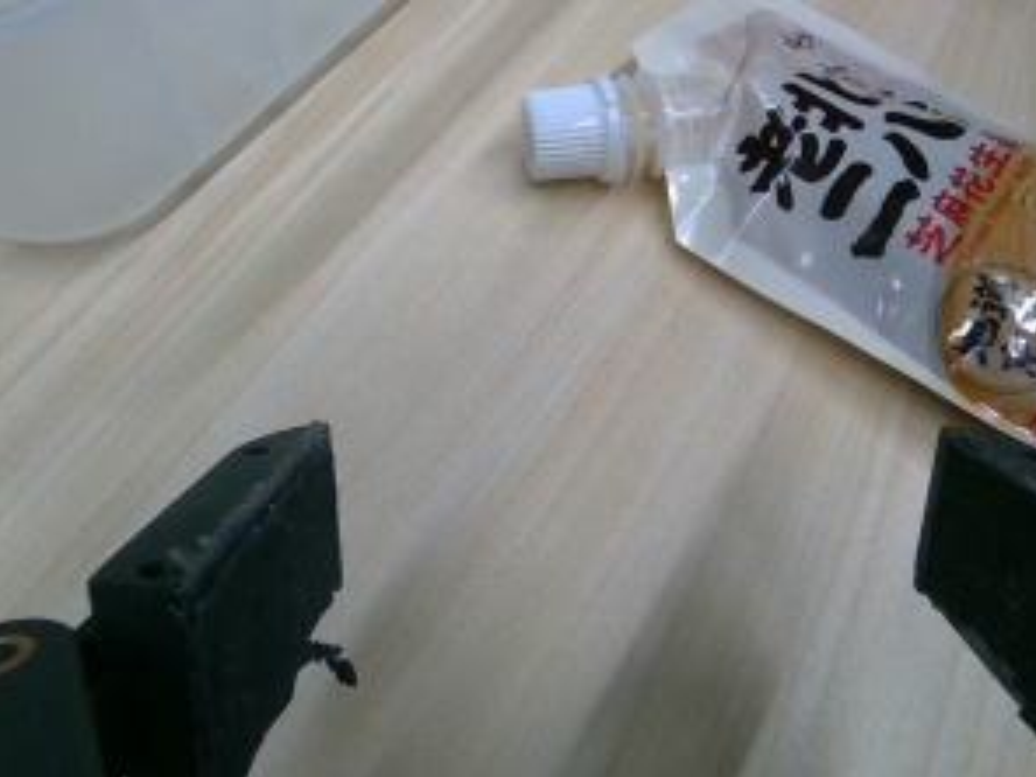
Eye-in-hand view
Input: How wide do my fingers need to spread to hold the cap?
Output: 18mm.
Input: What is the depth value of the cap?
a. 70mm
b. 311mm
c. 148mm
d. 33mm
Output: c
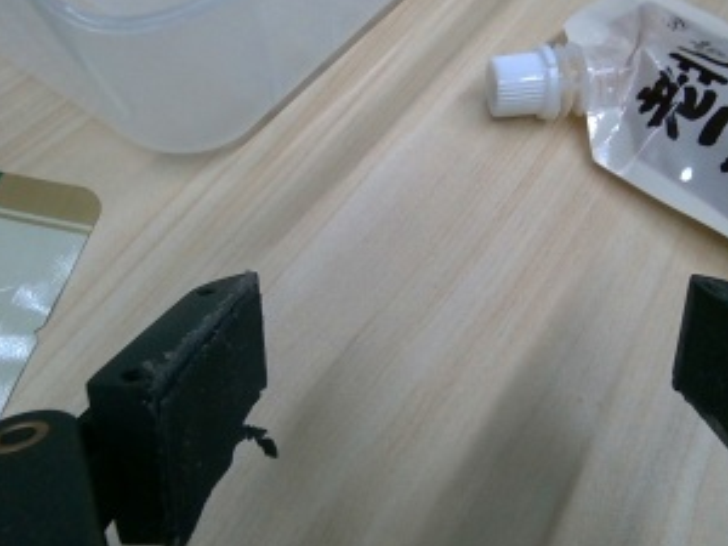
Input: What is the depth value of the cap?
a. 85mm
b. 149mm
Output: b
